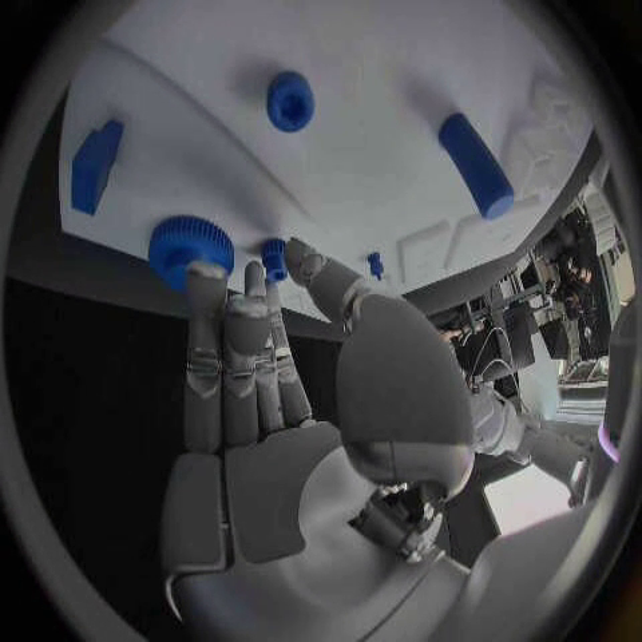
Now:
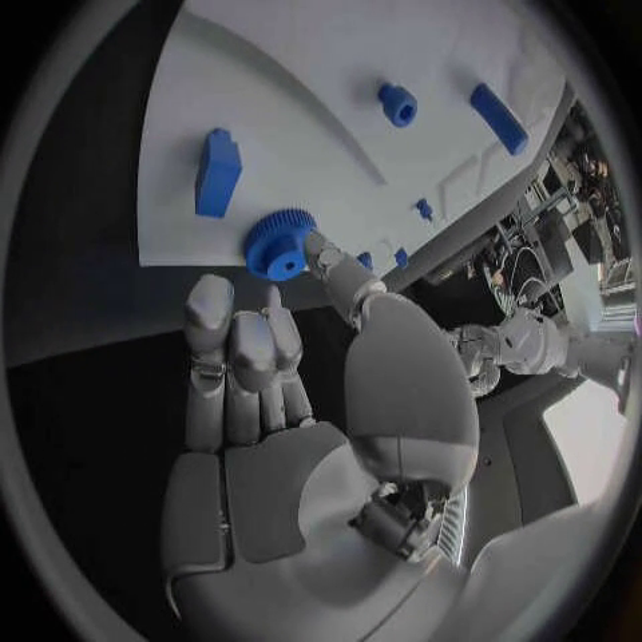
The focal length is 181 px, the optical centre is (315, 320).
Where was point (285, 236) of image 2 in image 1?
[186, 248]
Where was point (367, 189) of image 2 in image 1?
[296, 220]
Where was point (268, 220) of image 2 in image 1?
[173, 224]
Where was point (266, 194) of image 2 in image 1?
[168, 197]
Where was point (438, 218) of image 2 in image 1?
[397, 280]
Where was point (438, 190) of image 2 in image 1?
[396, 248]
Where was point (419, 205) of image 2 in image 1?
[370, 258]
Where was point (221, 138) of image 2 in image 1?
[107, 134]
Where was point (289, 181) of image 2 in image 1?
[192, 188]
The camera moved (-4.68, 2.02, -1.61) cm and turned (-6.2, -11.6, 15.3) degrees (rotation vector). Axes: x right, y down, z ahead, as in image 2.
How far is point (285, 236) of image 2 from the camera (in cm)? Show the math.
Same point in image 1: (186, 248)
Lens distortion: too large to triangulate
Depth by eye ~ 11.8 cm
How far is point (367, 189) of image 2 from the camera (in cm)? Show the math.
Same point in image 1: (296, 220)
Lens distortion: too large to triangulate
Depth by eye ~ 12.6 cm
